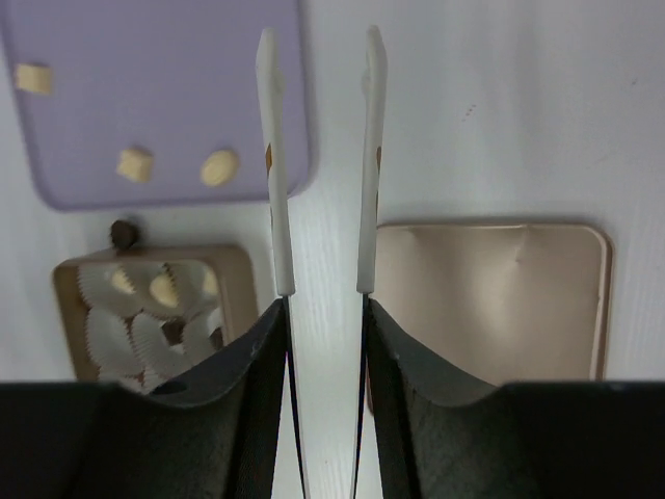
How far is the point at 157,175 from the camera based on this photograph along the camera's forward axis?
15.29 inches

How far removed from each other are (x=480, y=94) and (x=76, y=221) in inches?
16.34

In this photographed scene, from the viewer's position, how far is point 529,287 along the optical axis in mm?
317

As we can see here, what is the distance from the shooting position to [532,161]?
0.298 meters

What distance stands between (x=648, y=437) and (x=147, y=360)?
445 millimetres

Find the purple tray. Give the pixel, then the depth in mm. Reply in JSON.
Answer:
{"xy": [156, 104], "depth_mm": 372}

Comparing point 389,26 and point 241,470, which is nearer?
point 241,470

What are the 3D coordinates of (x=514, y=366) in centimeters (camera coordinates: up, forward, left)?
(-9.6, 33.4, -15.3)

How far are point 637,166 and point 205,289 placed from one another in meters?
0.360

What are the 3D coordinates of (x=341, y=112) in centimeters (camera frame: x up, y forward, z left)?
(11.1, 32.8, -0.9)

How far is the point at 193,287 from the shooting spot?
381 mm

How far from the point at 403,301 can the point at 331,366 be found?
0.097 metres

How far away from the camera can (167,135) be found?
0.376m

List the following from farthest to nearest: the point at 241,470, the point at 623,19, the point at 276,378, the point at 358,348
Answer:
the point at 358,348 → the point at 623,19 → the point at 276,378 → the point at 241,470

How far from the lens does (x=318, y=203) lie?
35.1cm

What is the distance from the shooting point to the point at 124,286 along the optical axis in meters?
0.412

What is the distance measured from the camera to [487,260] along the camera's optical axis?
32.1 cm

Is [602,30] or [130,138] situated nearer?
[602,30]
